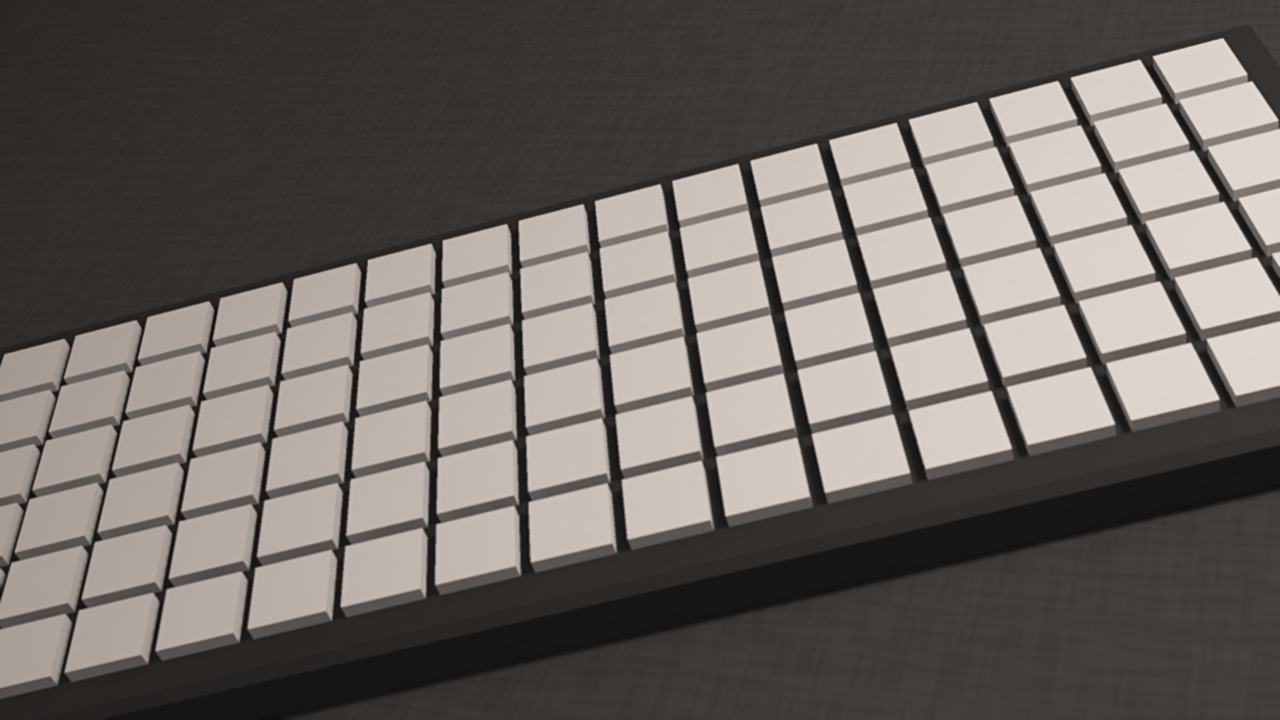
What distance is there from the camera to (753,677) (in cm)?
30.8

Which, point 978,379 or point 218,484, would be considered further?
point 218,484

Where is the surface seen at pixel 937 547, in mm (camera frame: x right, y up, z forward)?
(55, -35, 312)

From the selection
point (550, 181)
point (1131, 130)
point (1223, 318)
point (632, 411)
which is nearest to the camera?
point (1223, 318)

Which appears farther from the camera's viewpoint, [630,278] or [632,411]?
[630,278]

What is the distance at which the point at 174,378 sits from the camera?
15.48 inches

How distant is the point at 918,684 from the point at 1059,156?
0.432 ft

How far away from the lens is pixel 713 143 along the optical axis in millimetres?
438

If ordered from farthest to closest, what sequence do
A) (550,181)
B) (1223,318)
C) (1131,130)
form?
(550,181) → (1131,130) → (1223,318)

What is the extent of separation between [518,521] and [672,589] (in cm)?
3.7

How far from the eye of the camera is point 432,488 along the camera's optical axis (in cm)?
34.7

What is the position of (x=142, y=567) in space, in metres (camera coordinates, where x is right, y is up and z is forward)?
(-0.102, -0.043, 0.347)

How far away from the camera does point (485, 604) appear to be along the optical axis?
31.9cm

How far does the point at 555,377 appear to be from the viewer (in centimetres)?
35.8

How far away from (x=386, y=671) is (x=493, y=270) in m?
0.11

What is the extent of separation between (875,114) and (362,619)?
0.625 ft

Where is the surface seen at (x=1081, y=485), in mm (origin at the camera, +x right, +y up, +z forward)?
(80, -23, 305)

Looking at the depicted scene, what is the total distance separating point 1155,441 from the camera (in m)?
0.31

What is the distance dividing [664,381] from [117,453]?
12.6cm

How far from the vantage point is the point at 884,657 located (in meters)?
0.30

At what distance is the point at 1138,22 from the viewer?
430 millimetres
